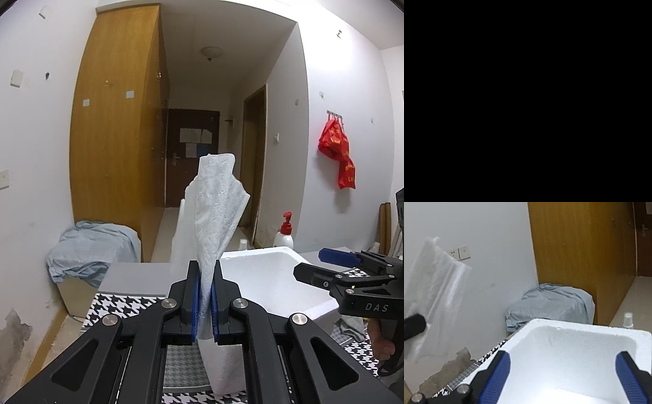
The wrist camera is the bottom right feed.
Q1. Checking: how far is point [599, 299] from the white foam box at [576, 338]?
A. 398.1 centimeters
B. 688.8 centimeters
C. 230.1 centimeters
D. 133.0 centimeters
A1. D.

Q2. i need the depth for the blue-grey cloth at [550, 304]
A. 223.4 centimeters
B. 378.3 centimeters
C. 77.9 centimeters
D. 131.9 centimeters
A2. D.

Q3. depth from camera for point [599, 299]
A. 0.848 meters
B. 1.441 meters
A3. B.

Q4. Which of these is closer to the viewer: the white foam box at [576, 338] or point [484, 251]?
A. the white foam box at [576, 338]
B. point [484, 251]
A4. A.

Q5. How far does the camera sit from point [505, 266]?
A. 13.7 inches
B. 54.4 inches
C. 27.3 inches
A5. B.

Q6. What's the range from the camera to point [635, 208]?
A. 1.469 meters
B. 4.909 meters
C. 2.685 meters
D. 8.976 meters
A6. C.

